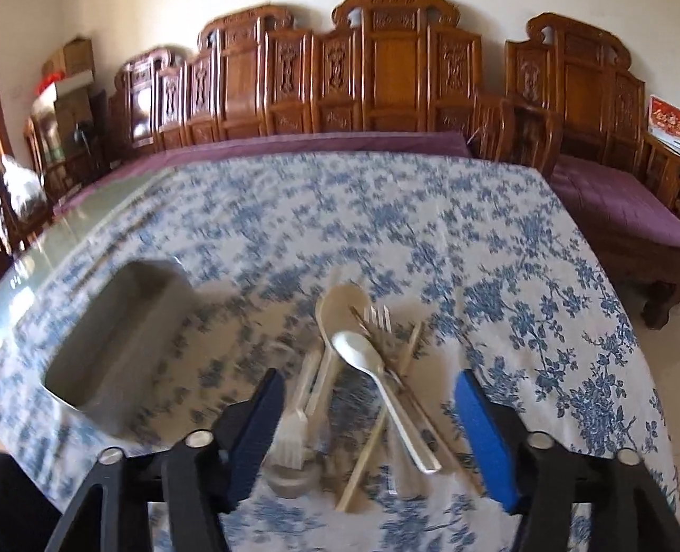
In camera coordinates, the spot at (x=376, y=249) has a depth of 0.418 m.
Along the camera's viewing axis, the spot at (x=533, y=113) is 0.697 m out.
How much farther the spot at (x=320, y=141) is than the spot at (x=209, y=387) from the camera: 0.925 m.
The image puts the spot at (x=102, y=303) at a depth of 0.331 m.
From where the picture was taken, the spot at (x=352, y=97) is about 1.211 m away.
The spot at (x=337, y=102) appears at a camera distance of 1.238 m.
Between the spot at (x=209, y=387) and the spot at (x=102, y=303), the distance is 0.200 m.
